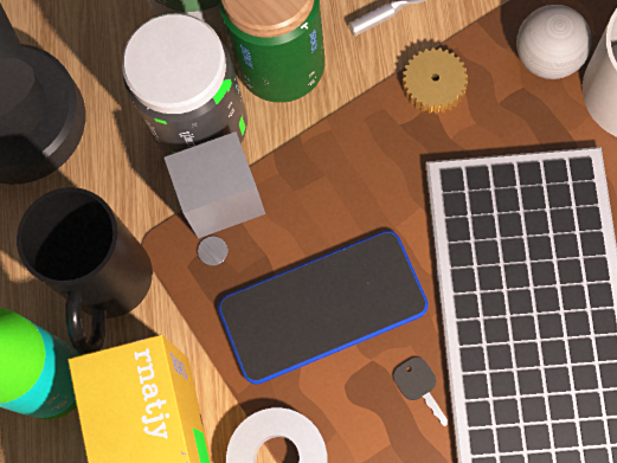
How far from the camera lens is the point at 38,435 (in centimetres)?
75.2

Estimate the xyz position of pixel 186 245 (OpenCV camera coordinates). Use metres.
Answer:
(-0.091, 0.011, 0.782)

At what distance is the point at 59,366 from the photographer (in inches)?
27.11

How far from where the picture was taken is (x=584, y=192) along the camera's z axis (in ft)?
2.487

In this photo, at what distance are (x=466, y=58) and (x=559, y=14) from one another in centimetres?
8.3

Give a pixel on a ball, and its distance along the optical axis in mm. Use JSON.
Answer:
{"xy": [553, 42], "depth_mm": 753}

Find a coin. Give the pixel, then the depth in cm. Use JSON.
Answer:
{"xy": [212, 250], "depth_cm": 77.8}

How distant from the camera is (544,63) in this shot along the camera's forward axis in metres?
0.763

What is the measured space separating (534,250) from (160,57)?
0.969ft

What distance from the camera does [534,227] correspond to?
2.471 feet

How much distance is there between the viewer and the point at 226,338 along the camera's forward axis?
2.498 ft

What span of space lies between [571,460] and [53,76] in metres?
0.466

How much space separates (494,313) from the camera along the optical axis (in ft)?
2.422

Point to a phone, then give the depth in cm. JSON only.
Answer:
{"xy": [322, 307], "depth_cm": 75.5}

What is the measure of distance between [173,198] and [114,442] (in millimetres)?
215

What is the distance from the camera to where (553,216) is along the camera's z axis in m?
0.755

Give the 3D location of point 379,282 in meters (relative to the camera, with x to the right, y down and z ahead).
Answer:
(0.052, 0.037, 0.758)
